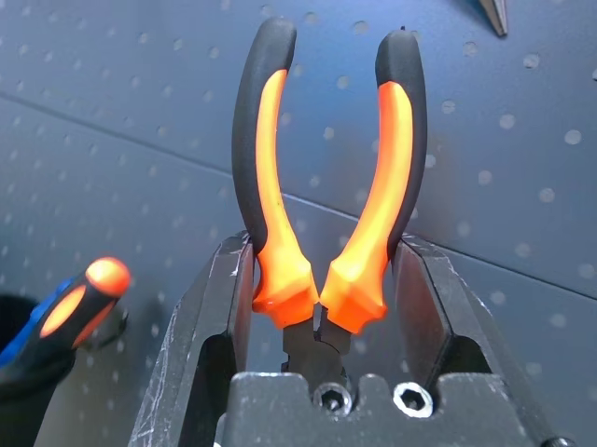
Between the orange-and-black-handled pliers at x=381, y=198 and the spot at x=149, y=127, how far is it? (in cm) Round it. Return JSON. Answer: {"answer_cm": 17}
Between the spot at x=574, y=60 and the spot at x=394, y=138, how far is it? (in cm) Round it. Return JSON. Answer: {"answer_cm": 10}
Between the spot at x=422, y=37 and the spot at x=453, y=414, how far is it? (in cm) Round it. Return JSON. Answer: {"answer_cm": 17}
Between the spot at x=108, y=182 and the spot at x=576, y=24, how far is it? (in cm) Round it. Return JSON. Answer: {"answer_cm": 27}
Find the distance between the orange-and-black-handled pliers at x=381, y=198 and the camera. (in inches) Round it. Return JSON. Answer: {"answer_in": 5}
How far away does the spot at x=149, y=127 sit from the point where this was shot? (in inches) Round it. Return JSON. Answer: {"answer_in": 9}
